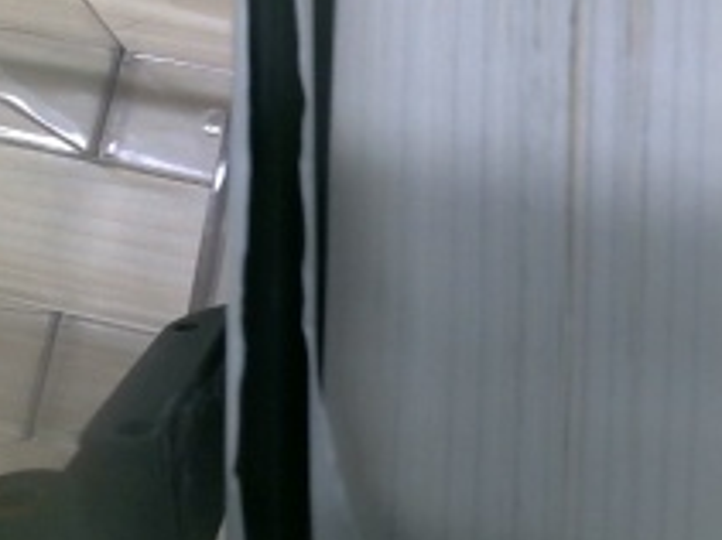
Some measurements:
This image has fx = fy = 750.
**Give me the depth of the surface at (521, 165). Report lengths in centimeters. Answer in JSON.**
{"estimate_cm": 6.4}

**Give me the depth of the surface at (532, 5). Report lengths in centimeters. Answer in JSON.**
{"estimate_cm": 6.5}

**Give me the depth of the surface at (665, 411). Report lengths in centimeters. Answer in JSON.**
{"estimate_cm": 6.1}

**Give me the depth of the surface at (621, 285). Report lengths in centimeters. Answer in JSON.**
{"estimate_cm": 6.2}

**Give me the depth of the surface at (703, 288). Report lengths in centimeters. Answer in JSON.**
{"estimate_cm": 6.1}

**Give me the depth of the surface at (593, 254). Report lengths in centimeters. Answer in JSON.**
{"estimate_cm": 6.3}

